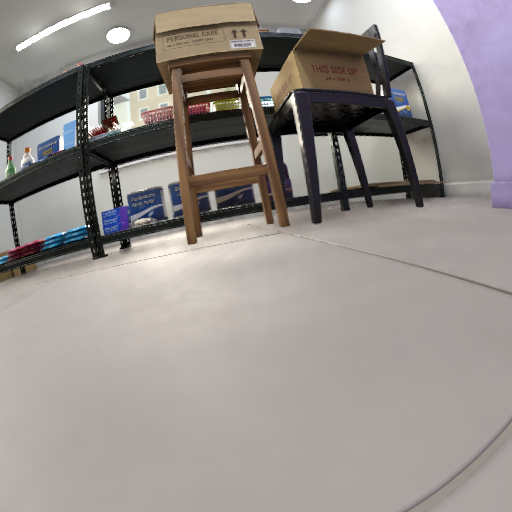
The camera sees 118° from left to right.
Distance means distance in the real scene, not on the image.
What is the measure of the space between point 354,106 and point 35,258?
64.43 inches

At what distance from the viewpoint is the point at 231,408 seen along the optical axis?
8.7 centimetres

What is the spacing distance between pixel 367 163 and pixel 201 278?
2450mm

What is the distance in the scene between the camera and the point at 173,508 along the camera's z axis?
42 millimetres

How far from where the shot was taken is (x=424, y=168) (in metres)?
1.508

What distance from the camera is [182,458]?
0.062m

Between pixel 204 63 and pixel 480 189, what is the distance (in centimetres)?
164.1

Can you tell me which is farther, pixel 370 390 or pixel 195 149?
pixel 195 149

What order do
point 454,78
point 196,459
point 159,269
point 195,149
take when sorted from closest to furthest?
point 196,459 → point 159,269 → point 454,78 → point 195,149

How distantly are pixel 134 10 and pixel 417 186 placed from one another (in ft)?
9.979

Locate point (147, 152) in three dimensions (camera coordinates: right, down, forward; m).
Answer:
(-0.651, -0.621, 1.301)

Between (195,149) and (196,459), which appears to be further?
(195,149)

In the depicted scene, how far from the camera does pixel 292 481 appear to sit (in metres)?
0.050

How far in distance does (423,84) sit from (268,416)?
210.4cm

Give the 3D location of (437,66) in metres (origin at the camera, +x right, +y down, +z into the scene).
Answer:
(1.235, -1.290, 1.005)

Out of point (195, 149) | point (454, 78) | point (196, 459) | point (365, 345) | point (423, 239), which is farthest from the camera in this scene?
point (195, 149)

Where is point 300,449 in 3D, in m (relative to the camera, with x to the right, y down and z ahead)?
(0.014, 0.062, 0.062)

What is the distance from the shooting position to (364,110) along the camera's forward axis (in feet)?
2.792

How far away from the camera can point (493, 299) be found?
10.9 cm

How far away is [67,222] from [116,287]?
2.739 m

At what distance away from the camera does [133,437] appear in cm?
7.1

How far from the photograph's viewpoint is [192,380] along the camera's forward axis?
10.9 centimetres

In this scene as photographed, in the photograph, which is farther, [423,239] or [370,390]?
[423,239]
